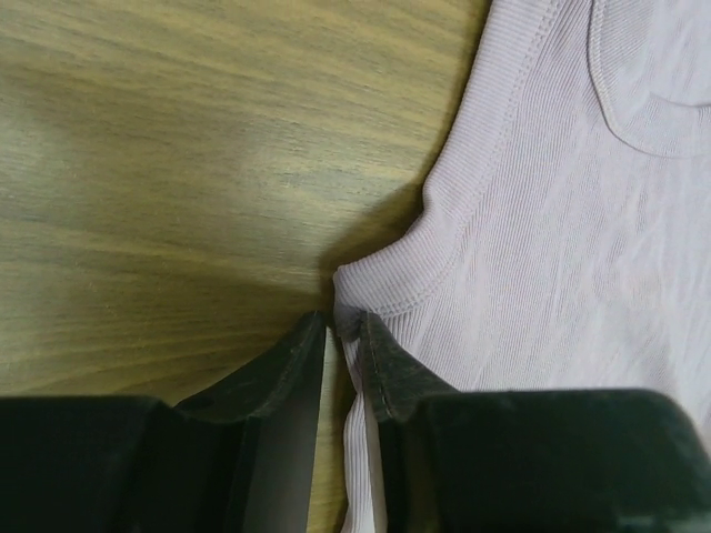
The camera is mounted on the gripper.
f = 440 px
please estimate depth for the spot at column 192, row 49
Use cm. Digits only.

11.2

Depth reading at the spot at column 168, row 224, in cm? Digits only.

12.1

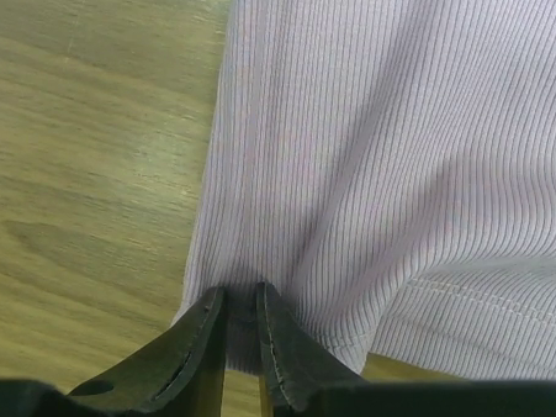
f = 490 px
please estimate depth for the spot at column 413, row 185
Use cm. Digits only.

13.6

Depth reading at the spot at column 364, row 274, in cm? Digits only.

14.3

